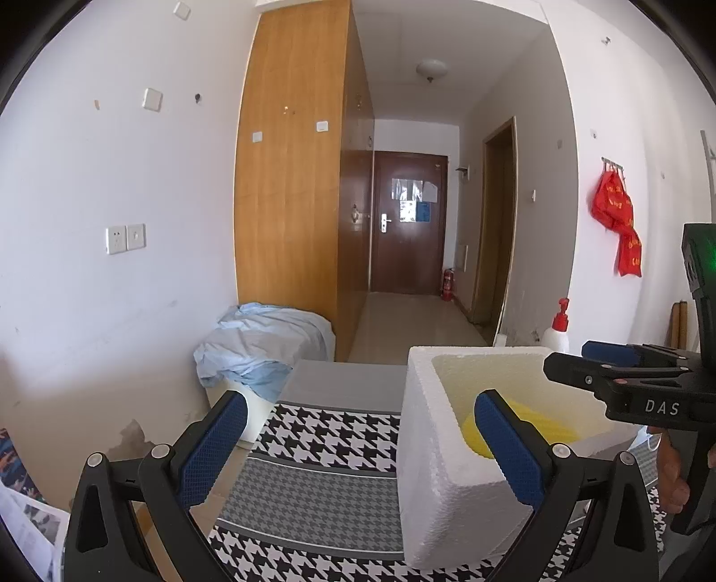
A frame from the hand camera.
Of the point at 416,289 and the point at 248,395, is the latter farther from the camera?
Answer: no
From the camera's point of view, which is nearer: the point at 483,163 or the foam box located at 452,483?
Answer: The foam box located at 452,483, it seems.
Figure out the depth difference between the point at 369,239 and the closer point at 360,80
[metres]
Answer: Approximately 2.18 metres.
